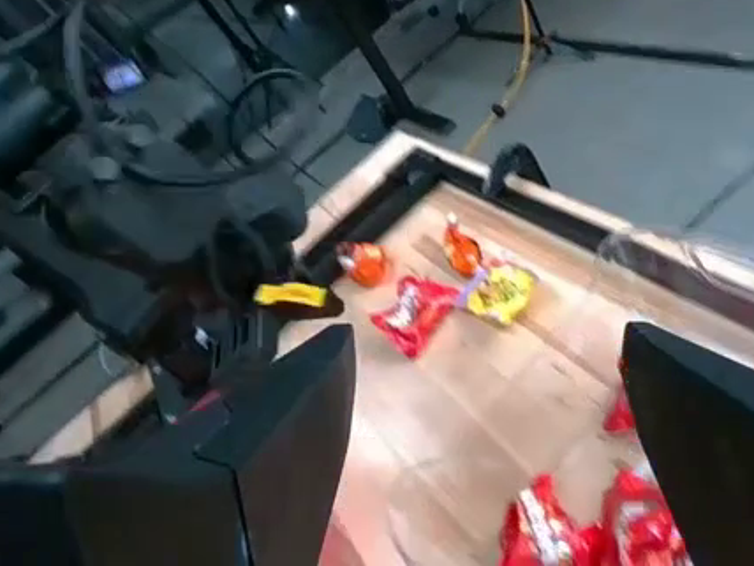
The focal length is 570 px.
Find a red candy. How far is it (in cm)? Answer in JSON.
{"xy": [409, 321], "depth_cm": 57.1}
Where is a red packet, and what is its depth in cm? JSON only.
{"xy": [543, 538], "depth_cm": 33.5}
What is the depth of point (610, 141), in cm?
198.2
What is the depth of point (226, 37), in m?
3.449
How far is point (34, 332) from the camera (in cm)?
94.3
